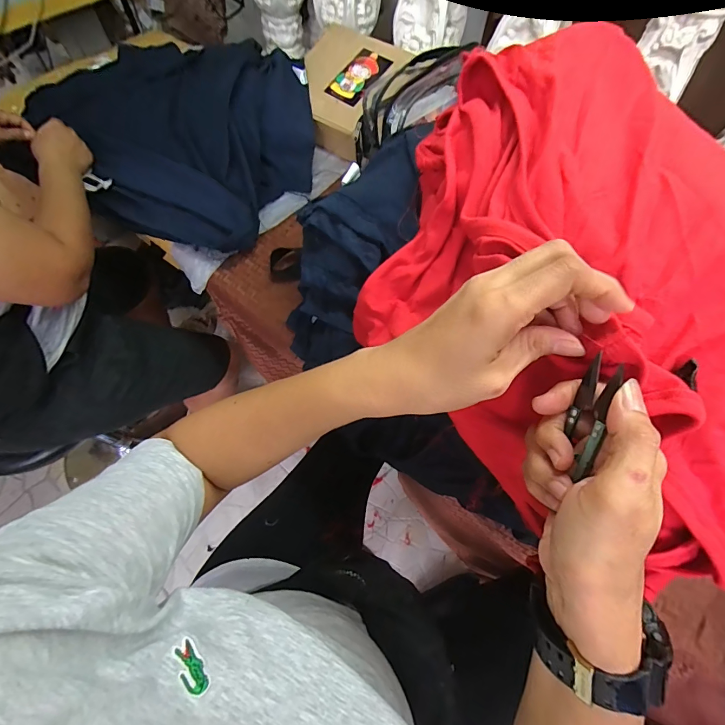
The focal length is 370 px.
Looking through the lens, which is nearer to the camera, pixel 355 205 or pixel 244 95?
pixel 355 205

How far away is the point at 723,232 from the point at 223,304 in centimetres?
65.2

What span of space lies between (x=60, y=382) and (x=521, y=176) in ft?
2.349

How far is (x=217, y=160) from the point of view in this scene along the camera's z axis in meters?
0.651

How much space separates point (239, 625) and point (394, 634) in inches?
10.38

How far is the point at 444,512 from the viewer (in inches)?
27.23

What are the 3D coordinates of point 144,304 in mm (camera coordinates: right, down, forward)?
(-564, -150, 956)

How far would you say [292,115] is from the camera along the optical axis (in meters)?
0.691

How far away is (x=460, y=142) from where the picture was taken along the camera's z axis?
319 millimetres

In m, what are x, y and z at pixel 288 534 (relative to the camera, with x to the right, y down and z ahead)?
(-0.110, 0.255, 0.547)

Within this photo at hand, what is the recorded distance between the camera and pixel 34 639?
0.177 metres

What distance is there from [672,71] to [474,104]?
48.9 cm

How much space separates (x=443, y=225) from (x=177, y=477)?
296mm

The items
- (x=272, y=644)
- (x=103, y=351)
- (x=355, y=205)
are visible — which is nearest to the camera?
(x=272, y=644)

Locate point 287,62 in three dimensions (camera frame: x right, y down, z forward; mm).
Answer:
(-149, -598, 738)

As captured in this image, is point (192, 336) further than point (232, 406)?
Yes

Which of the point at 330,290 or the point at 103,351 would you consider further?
the point at 103,351

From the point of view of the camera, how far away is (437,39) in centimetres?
69.1

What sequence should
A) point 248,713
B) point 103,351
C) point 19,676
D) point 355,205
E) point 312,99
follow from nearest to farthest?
point 19,676
point 248,713
point 355,205
point 103,351
point 312,99

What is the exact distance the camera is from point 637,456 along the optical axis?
0.178 m

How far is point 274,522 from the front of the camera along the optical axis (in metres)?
0.565

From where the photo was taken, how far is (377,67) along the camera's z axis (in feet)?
2.392

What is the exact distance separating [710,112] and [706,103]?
0.023 m
